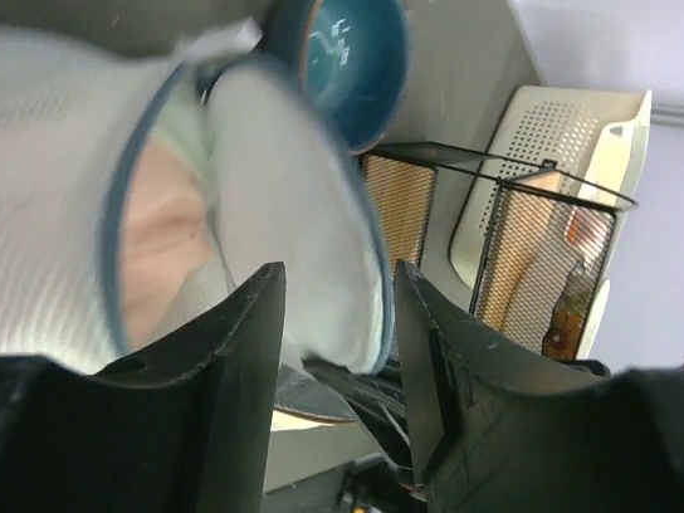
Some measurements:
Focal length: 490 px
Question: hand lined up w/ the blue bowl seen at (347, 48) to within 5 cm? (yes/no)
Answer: No

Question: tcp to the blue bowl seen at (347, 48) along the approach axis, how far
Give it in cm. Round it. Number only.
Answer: 30

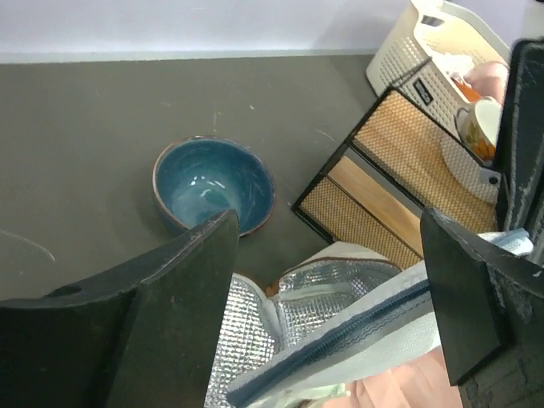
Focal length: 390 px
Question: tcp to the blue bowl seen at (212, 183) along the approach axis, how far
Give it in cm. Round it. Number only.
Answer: 22

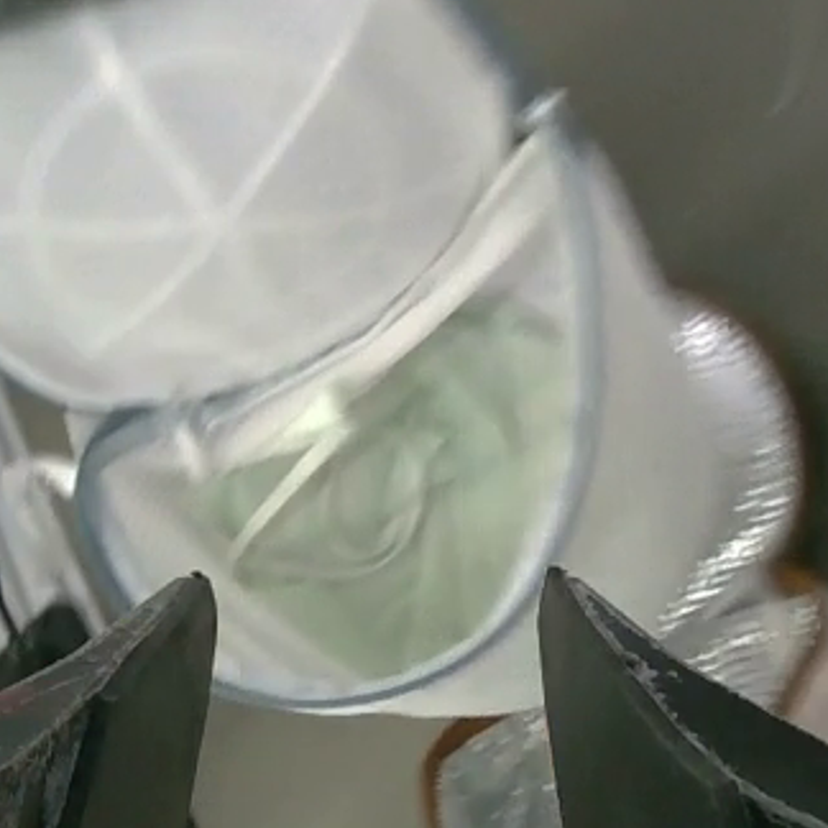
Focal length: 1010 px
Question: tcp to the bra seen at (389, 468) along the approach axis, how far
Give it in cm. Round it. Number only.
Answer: 14

